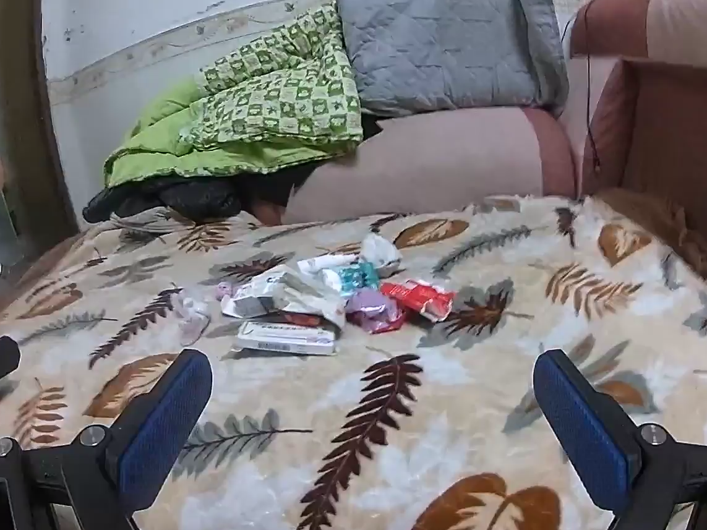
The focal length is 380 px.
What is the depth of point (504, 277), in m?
0.526
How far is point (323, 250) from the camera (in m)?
0.668
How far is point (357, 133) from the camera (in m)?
0.791
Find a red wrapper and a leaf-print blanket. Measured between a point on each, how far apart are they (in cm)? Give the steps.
Red wrapper: pixel (422, 298), depth ≈ 44.9 cm
Leaf-print blanket: pixel (391, 482), depth ≈ 25.9 cm
Offset across the image ≈ 13.1 cm
Depth offset = 44.9 - 25.9 = 19.0 cm
Distance = √(offset across the image² + depth offset²) = √(13.1² + 19.0²) = 23.1 cm
